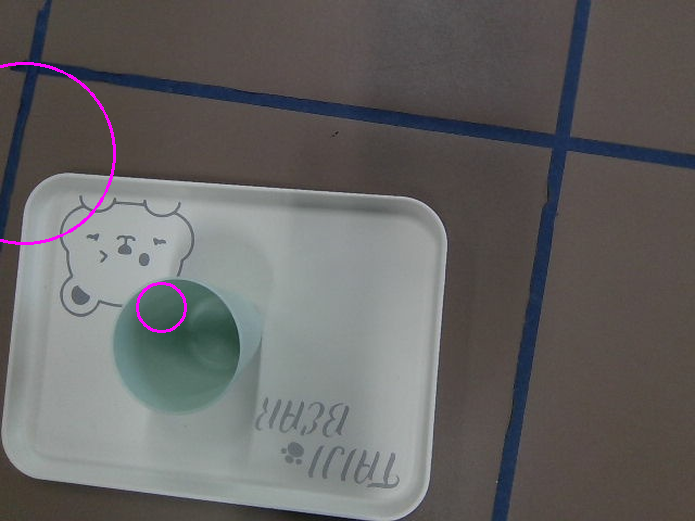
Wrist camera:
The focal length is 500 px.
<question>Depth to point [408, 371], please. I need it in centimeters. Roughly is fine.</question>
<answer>Point [408, 371] sits about 35 cm away.</answer>
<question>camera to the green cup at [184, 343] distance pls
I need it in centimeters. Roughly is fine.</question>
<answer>The depth is 36 cm.</answer>
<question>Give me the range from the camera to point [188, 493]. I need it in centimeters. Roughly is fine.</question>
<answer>Roughly 35 cm.</answer>
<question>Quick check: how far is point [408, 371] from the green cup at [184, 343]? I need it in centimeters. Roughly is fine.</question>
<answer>About 16 cm apart.</answer>
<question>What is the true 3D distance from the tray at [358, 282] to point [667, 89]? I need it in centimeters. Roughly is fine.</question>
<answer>~25 cm</answer>
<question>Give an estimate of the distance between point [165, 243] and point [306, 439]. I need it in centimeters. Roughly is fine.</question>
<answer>~17 cm</answer>
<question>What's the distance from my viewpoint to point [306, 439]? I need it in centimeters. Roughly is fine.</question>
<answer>About 35 cm from the camera.</answer>
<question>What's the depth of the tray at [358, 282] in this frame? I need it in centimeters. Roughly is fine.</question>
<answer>I'd say 36 cm.</answer>
